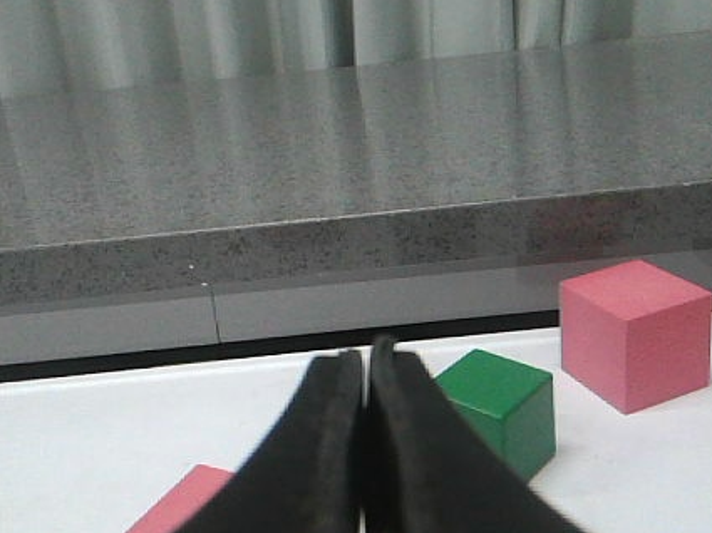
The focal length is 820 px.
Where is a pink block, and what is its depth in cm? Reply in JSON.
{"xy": [635, 320], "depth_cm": 44.1}
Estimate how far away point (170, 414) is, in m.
0.510
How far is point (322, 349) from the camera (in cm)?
57.5
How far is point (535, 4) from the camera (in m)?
1.140
